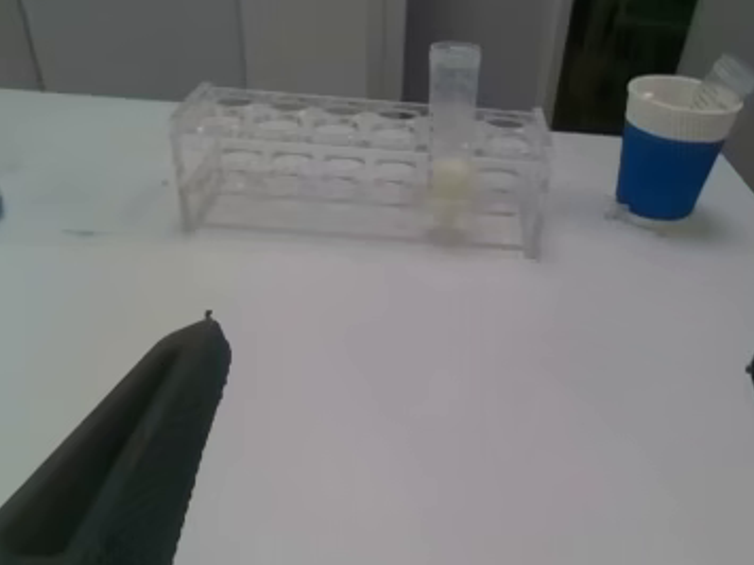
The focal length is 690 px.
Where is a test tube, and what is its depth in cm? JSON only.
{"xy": [453, 56], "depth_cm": 40.6}
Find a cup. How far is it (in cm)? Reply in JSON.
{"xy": [676, 132], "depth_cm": 45.6}
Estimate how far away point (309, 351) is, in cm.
36.5
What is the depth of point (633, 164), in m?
0.488
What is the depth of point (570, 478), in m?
0.307
